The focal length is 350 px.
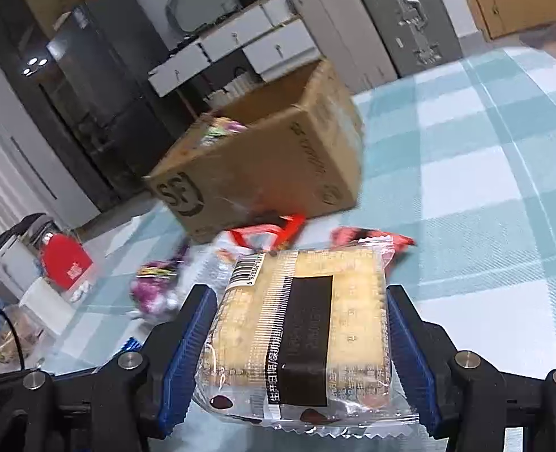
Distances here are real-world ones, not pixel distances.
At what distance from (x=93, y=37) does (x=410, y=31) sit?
1911mm

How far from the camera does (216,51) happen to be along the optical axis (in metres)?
1.73

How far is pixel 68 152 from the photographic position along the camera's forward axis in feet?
8.66

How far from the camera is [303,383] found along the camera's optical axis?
0.08 metres

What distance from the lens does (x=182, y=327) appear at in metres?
0.09

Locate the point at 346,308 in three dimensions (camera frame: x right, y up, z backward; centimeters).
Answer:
(1.9, -2.3, -9.2)

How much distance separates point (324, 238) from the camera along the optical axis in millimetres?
296

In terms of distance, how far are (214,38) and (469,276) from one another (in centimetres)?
189.4

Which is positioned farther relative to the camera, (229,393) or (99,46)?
(99,46)

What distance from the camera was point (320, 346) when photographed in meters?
0.08

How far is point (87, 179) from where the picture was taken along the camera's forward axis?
9.256ft

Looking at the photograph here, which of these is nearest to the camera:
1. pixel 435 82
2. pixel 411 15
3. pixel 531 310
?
pixel 531 310

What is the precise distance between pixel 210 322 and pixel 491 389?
0.251ft

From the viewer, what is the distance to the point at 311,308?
3.72 inches

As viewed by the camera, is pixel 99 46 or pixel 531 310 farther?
pixel 99 46

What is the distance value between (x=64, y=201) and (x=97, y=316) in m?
3.31

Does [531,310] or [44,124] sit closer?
[531,310]

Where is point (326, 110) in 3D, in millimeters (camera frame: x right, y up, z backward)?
(42, 100, -287)

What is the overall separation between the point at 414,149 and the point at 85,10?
2316 millimetres

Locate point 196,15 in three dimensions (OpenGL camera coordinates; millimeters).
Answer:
(-584, 1444, -2036)

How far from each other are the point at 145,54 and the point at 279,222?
2.30m

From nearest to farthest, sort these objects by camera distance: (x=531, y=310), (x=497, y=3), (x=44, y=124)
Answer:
(x=531, y=310)
(x=497, y=3)
(x=44, y=124)

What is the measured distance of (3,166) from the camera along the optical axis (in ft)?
9.21
